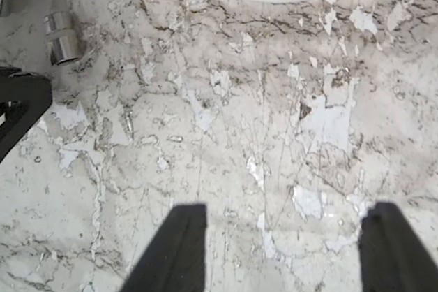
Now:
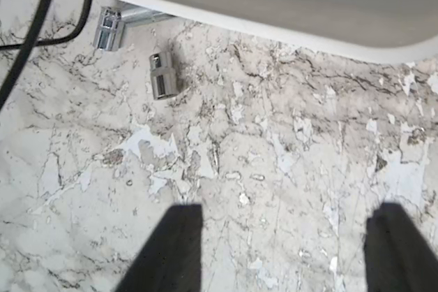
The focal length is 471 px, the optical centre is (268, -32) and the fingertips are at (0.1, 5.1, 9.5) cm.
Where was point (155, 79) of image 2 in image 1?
[52, 43]
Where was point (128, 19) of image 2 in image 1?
out of view
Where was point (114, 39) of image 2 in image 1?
[2, 3]
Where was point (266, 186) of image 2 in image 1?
[185, 148]
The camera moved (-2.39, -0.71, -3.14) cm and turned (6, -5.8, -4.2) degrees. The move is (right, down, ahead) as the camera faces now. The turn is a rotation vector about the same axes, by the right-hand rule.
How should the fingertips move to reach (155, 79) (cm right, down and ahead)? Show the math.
Same point in image 1: (52, 43)
Lens distortion: small
With the camera's turn undone = (52, 43) rotated by (-6, 5.8, 4.2) degrees = (97, 76)
Shift in x = 97 − 155 = -58 px
Pixels from centre = 97 − 268 = -171 px
Depth = (focal length × move right − pixels from centre × move ahead) / shift = (471 × (-2.39) − (-171) × (-3.14)) / (-58) = (-1125.69 − 536.94) / (-58) = -1662.63 / (-58) = 28.7 cm
Right of the camera ≈ -7.0 cm
Down from the camera ≈ 6.3 cm
Offset = (right, down, depth) − fingertips = (-7.0, 6.3, 28.7) − (0.1, 5.1, 9.5) = (-7.1, 1.2, 19.2) cm
If I closed now, would that point be between the fingertips? no
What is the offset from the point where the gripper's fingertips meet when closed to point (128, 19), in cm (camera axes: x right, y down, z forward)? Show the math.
Same point in image 1: out of view, so can't triangulate
Estimated depth ≈ 30.6 cm
Right of the camera ≈ -9.1 cm
Down from the camera ≈ 3.1 cm
Offset = (right, down, depth) − fingertips = (-9.1, 3.1, 30.6) − (0.1, 5.1, 9.5) = (-9.2, -2.0, 21.1) cm
If I closed now, would that point be between the fingertips? no
